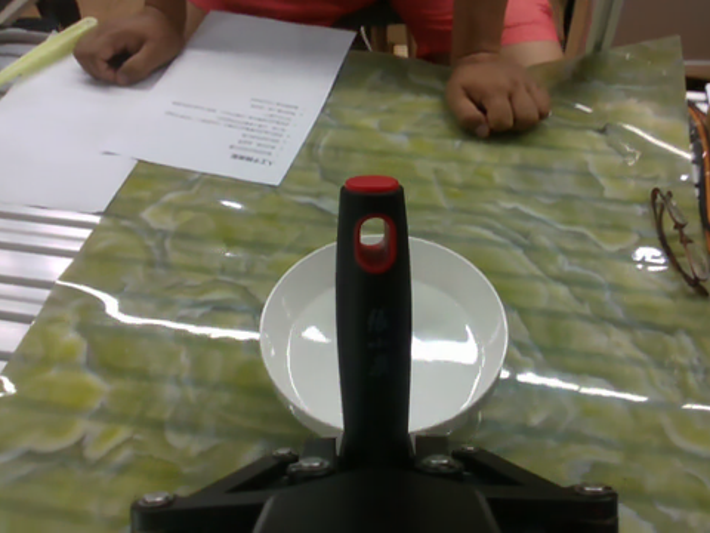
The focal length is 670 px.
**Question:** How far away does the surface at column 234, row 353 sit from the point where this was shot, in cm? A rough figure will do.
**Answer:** 58

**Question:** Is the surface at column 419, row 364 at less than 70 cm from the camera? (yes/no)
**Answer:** Yes

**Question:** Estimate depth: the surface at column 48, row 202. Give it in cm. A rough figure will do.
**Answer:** 72

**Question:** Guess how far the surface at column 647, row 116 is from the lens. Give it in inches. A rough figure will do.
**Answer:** 30

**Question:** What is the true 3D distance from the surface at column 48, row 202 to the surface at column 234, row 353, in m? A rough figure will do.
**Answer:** 0.29

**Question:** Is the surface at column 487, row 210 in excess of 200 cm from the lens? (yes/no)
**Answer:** No

